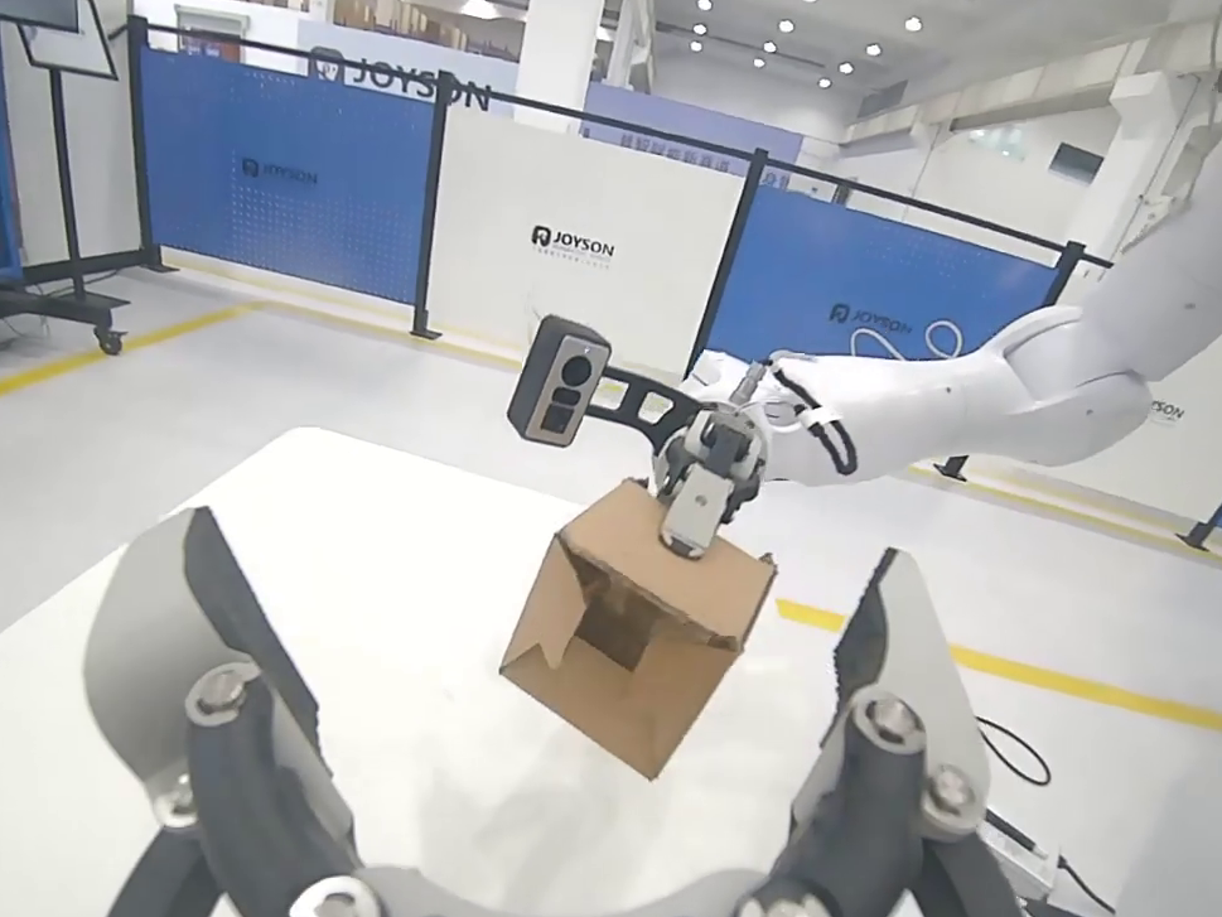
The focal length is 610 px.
- Is the small brown cardboard carton's width under 4.1 cm?
- no
